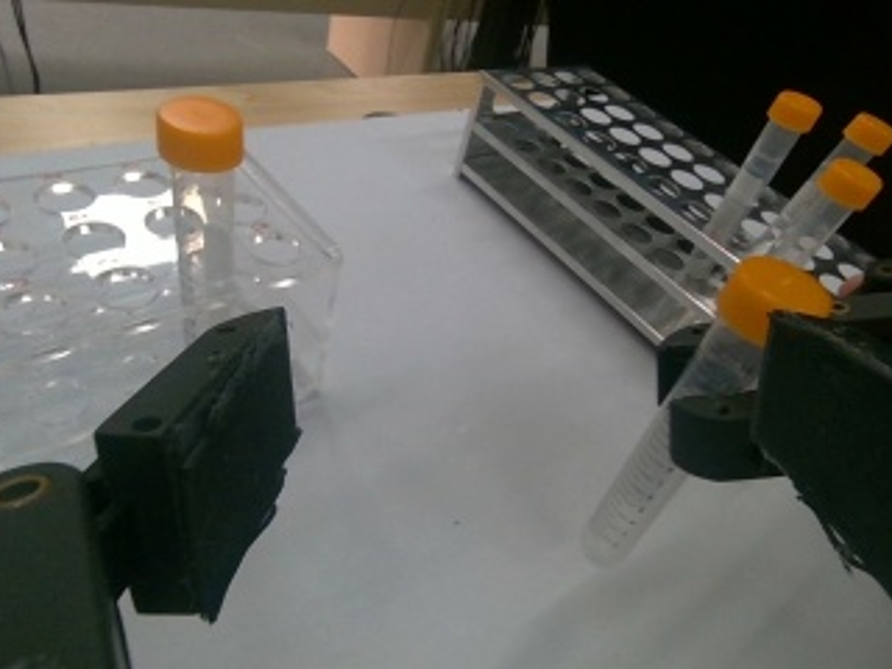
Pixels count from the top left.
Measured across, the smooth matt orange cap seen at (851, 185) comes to 2.1 centimetres.
